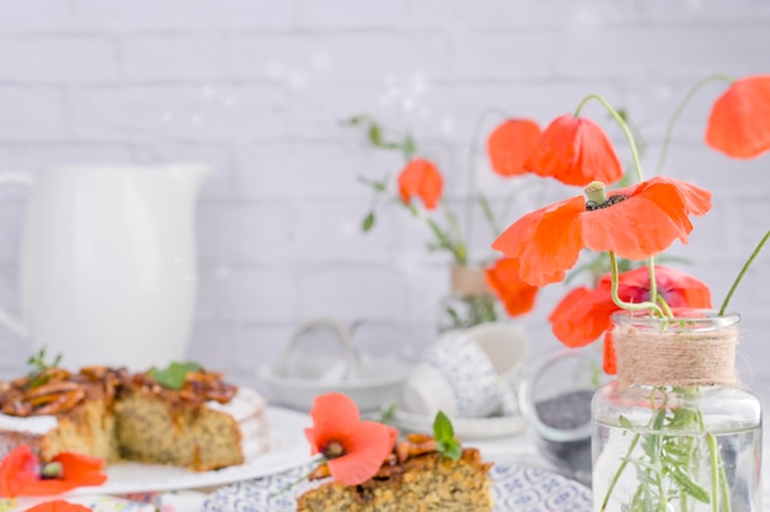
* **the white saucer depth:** 130cm
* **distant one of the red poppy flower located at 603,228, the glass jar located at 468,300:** the glass jar
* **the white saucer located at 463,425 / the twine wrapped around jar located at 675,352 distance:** 44cm
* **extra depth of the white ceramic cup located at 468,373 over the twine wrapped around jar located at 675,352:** 44cm
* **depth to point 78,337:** 139cm
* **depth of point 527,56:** 154cm
